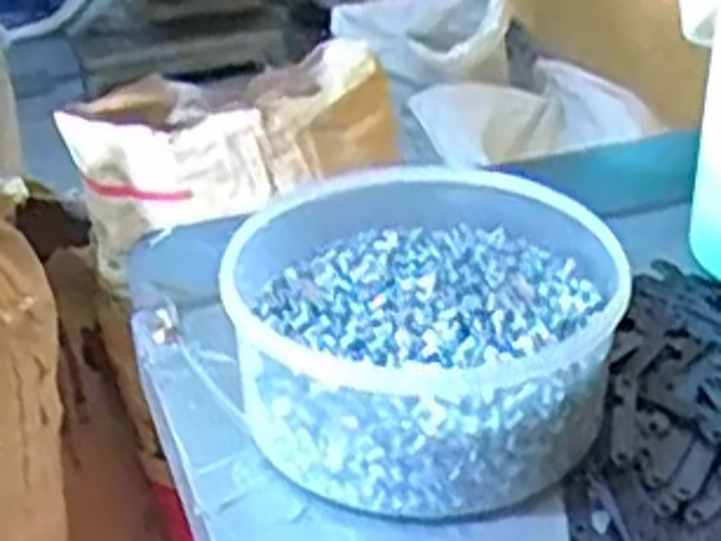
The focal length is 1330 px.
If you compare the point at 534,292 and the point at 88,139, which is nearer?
the point at 534,292

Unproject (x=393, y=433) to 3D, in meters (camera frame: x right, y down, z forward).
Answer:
(0.012, 0.057, 0.468)

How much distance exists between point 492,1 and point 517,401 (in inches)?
76.07

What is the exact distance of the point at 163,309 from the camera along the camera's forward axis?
0.590 m

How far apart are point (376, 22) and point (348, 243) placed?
6.784 ft

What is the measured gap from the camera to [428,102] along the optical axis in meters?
2.325

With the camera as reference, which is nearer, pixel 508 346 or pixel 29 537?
pixel 508 346

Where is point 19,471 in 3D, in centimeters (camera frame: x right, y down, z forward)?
(-32.0, 18.9, 126.4)

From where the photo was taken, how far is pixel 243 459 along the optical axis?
0.512 metres

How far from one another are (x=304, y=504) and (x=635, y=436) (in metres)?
0.129

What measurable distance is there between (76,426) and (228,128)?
0.427 metres

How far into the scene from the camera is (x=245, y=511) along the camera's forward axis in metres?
0.488

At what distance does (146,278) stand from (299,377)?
135 millimetres

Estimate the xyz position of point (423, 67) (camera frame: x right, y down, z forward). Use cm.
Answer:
(10.8, -34.6, 227.0)

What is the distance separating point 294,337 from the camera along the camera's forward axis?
0.507 m

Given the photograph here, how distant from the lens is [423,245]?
55.7cm

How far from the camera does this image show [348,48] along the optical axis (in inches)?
57.32

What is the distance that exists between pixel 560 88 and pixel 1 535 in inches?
54.88

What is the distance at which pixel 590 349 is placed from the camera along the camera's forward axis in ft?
1.562

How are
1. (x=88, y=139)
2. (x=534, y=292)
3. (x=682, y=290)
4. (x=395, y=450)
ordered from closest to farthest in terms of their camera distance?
(x=395, y=450), (x=534, y=292), (x=682, y=290), (x=88, y=139)

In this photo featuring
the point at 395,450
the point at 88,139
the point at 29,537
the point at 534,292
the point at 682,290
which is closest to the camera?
the point at 395,450

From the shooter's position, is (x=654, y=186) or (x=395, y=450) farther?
(x=654, y=186)

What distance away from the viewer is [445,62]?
226.8 centimetres
